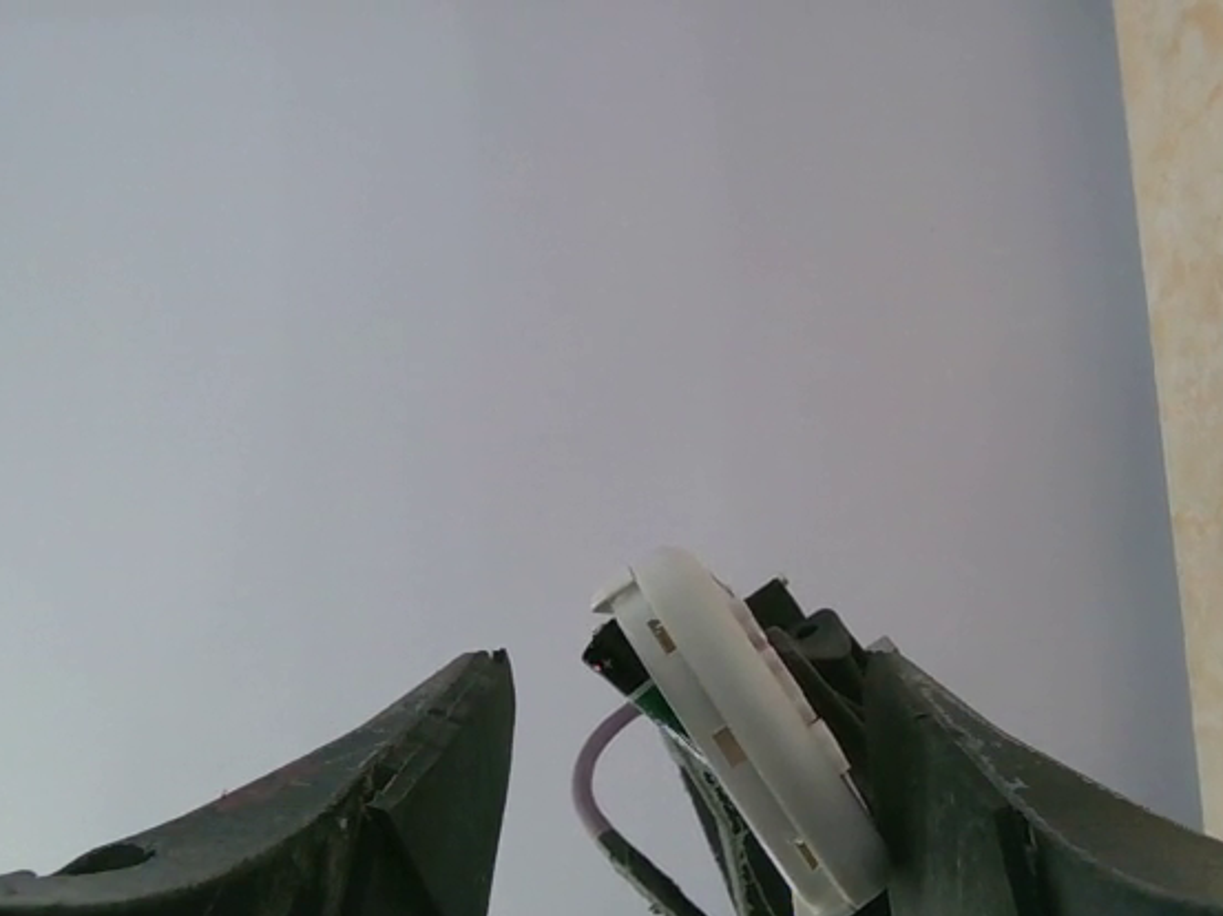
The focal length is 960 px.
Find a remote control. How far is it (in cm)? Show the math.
Location: (744, 742)
Edge pixels: (642, 558), (863, 906)
Size in pixels = √((863 - 642)² + (906 - 558)²) = 412 px
Real size ≈ 5.1 cm
Depth = focal length × real size / size in pixels = 960 × 5.1 / 412 = 11.9 cm
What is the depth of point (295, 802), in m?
0.09
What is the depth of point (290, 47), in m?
0.67
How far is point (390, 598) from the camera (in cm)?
65.1
